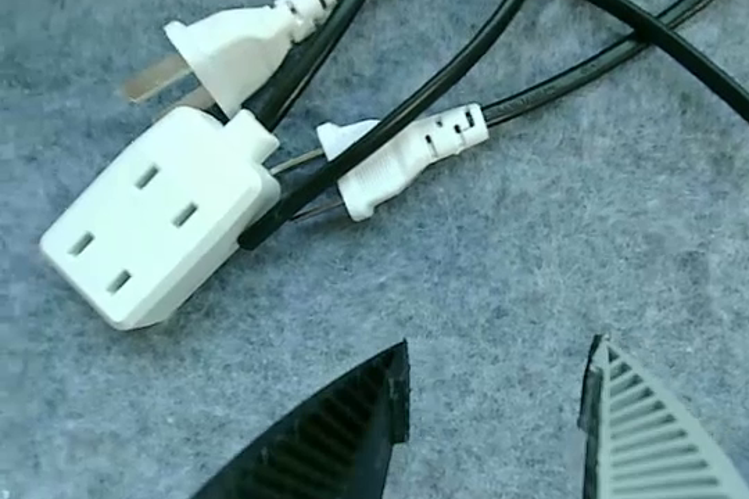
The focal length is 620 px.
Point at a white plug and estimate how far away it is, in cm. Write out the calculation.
Pixel: (158, 221)
Endpoints: (83, 296), (257, 122)
Span in pixels = √((257 - 83)² + (296 - 122)²) = 246 px
True span ≈ 5.8 cm
Depth = focal length · true span / span in pixels = 620 · 5.8 / 246 = 14.6 cm
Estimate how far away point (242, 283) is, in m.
0.168
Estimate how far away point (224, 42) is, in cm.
14.9
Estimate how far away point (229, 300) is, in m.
0.168
